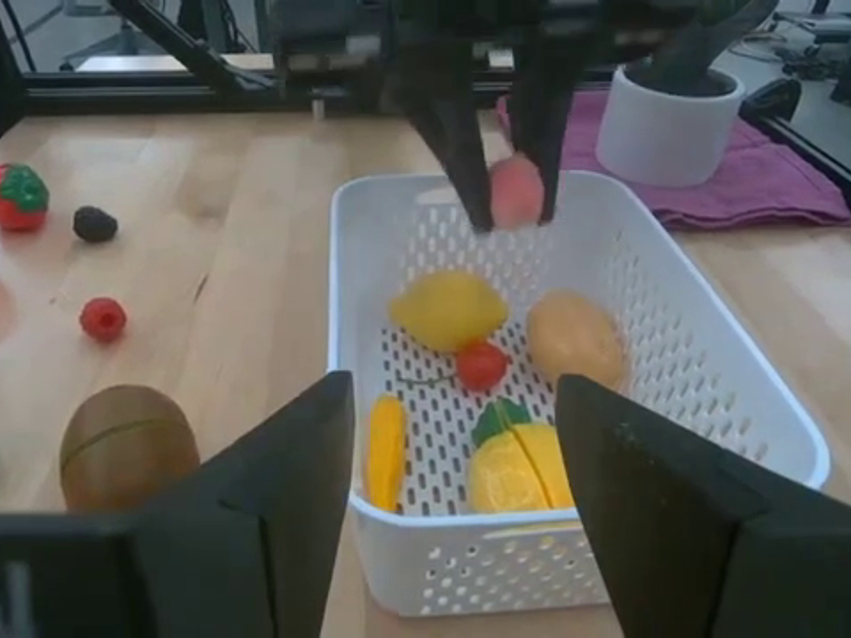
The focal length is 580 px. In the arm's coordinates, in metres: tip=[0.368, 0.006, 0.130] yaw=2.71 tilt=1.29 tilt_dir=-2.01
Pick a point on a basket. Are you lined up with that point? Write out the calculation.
Basket: at (456, 560)
Where the gripper would land if lowered vertically: below the image
Offset right in the image ~ 0.009 m
Offset up in the image ~ 0.019 m
Image right, in the arm's axes = (cos(yaw), sin(yaw)) = (cos(2.71), sin(2.71)) = (-0.908, 0.418)
Image up, in the arm's axes = (-sin(yaw), cos(yaw)) = (-0.418, -0.908)
Move = offset right * image right + offset up * image up = 0.009 * (-0.908, 0.418) + 0.019 * (-0.418, -0.908) = (-0.016, -0.013) m
Goal = tip + move = (0.368, 0.006) + (-0.016, -0.013) = (0.352, -0.007) m
Distance to move = sqrt((-0.016)**2 + (-0.013)**2) = 0.021 m
Lined up (within 0.02 m)? 0.021 >= 0.02, so no
